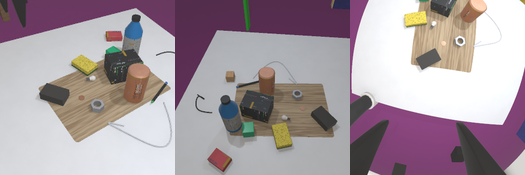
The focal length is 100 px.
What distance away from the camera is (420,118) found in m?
1.500

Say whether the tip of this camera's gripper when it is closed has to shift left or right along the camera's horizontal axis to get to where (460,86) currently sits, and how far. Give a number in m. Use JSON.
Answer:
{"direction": "right", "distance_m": 0.117}

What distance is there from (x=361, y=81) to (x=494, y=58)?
0.655 meters

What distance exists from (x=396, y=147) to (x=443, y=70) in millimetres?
2085

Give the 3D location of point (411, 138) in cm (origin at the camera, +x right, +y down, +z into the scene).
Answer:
(-47.9, 95.5, 161.5)

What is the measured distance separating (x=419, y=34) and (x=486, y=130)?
200.9 cm

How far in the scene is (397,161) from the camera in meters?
1.854

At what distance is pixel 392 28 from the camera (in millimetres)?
331

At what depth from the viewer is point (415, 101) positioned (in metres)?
0.426

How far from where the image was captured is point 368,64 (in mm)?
364

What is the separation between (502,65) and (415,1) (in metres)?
0.505

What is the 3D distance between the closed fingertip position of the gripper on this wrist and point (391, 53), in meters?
0.363

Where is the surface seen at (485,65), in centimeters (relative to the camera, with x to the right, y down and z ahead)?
(21.9, -9.9, 40.1)

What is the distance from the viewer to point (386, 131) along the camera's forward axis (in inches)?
61.09

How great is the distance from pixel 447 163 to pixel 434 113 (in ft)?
7.731

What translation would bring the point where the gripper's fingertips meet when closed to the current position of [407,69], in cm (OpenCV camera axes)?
(-10.8, -11.2, 28.7)

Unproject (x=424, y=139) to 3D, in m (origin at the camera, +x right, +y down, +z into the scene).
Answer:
(-0.230, 0.963, 1.633)

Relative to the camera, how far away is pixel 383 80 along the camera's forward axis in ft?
1.277

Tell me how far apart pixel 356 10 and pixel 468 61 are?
6.706 feet

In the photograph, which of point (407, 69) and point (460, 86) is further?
point (460, 86)

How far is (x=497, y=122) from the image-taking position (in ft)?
1.643

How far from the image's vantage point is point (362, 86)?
15.30 inches
